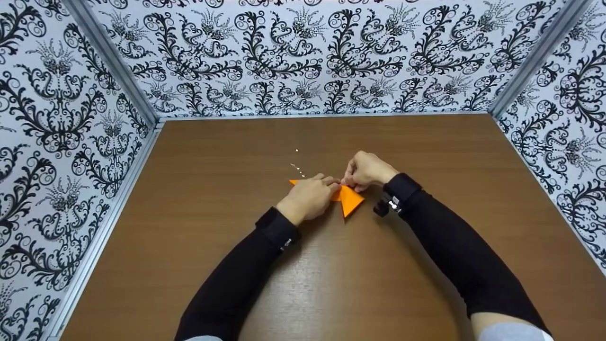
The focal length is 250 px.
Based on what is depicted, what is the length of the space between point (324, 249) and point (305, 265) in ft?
0.188

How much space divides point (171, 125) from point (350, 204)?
65.9 cm

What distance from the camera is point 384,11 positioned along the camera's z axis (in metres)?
0.612

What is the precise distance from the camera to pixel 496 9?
0.618 meters

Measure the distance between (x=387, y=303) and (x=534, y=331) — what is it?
8.58 inches

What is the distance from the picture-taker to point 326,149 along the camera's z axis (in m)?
0.749

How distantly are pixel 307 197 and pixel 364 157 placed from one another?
0.185m

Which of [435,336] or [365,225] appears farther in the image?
[365,225]

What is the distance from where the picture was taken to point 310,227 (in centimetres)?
60.0

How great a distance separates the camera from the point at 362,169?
585 millimetres

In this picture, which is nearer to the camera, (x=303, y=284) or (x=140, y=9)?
(x=303, y=284)

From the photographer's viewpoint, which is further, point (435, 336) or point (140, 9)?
point (140, 9)

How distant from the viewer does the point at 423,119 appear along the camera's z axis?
863mm

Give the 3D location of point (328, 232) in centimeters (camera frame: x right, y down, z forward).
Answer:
(6.5, 15.2, 59.2)

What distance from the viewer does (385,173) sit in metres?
0.536

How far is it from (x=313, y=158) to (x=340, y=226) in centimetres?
22.4

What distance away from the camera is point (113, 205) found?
2.309 ft

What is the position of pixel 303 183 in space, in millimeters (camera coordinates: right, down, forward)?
(5, 36, 566)

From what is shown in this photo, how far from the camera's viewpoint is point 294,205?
512mm

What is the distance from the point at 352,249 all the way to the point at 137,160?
73.2 cm

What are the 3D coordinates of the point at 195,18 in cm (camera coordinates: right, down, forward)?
(-26.7, -37.9, 62.5)
